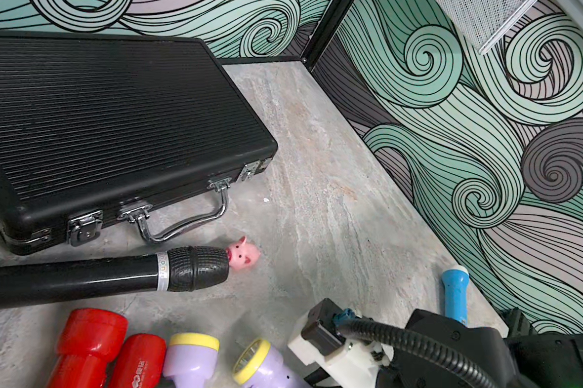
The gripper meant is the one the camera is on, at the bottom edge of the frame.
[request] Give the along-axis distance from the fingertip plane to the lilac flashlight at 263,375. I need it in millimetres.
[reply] ~145 mm
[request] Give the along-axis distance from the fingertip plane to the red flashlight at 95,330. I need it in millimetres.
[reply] ~135 mm
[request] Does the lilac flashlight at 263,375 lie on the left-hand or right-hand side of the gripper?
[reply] left
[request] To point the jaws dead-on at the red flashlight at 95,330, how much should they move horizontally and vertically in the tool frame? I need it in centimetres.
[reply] 20.1 cm to the left and 12.4 cm down
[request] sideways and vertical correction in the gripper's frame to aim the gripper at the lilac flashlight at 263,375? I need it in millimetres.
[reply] 72 mm to the left and 189 mm down
